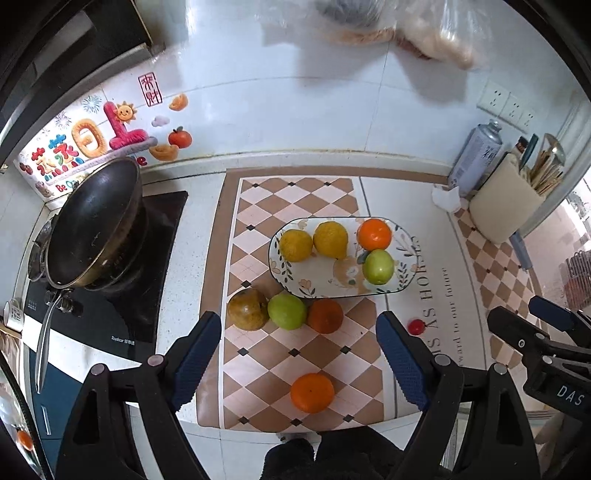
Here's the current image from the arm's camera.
Question: Which is nearer in depth, the dark orange at (325, 316) or the bright orange at (312, 392)?
Answer: bright orange

Question: 8.7 centimetres wide hole, the dark orange at (325, 316) pass or not
Reply YES or NO.
Answer: YES

Question: The brown pear at (248, 308) and the oval patterned plate at (318, 286): which is further from the camera?
Answer: oval patterned plate

Question: I need the actual distance from the bright orange at (312, 392) to the green apple at (378, 266), not the on-screen one. (in cm) Just the number.
Answer: 22

Question: Give me the range from the camera to the green apple at (378, 266). (in cm) Just the number.
Answer: 35

